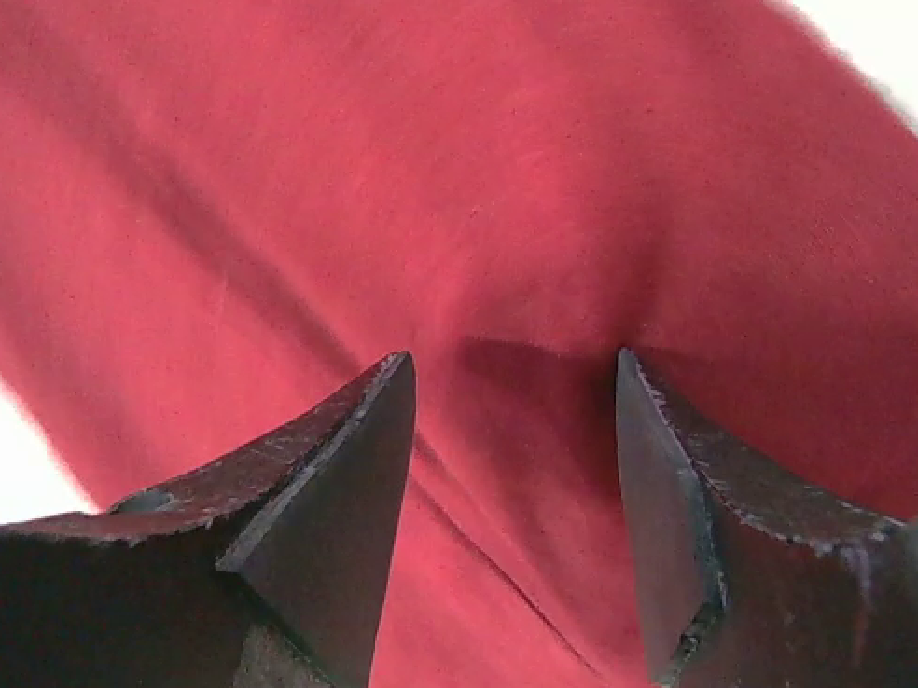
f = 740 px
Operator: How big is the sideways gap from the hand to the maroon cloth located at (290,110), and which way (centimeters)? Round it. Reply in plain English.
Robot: Taken left-right from the claw, the maroon cloth located at (290,110) is located 5 cm left.
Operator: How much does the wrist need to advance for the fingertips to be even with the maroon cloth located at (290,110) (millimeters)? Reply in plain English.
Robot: The fingertips would draw level with the maroon cloth located at (290,110) after a forward move of 48 mm.
